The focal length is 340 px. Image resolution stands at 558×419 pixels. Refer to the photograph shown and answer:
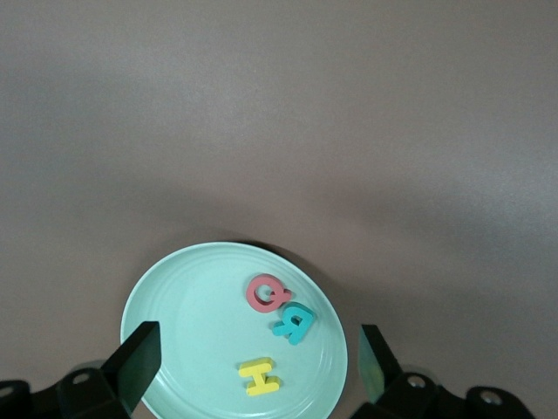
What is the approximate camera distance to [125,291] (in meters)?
0.32

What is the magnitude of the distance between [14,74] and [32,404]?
0.30 meters

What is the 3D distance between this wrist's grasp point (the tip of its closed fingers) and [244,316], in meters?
0.14

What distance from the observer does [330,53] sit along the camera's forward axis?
25.9 centimetres

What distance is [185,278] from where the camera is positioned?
0.30 m

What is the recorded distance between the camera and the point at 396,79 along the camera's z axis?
0.26 m

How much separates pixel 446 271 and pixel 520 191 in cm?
8.4

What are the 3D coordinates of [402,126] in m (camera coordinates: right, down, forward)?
(0.094, -0.068, 0.263)

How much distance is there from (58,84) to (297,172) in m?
0.22

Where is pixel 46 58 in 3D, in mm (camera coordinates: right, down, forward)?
(-200, -131, 285)

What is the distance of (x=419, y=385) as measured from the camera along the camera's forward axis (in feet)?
0.33

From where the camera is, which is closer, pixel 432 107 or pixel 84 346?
pixel 432 107

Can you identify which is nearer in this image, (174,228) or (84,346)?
(174,228)

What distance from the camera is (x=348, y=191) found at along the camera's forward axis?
0.909 ft

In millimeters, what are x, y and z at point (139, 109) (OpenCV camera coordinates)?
(-121, -88, 285)

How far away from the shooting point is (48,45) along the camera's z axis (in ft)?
0.93

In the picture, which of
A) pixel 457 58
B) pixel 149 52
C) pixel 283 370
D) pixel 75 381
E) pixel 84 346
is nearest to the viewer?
pixel 75 381

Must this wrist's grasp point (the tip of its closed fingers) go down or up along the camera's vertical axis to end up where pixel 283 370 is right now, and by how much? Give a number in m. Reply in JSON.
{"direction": "down", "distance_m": 0.081}

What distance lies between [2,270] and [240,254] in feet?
0.80

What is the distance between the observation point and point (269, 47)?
26.3 centimetres

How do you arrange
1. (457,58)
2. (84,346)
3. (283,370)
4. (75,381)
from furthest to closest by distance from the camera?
(84,346) > (283,370) > (457,58) > (75,381)

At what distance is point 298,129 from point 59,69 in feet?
0.69

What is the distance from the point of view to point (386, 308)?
29.2cm

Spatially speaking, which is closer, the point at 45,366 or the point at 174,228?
the point at 174,228

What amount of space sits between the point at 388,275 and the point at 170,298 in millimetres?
195

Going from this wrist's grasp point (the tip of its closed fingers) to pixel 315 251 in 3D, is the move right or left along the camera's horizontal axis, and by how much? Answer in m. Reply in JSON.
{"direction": "right", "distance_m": 0.039}

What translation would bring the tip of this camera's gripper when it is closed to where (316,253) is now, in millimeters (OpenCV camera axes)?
(40, -28, 125)
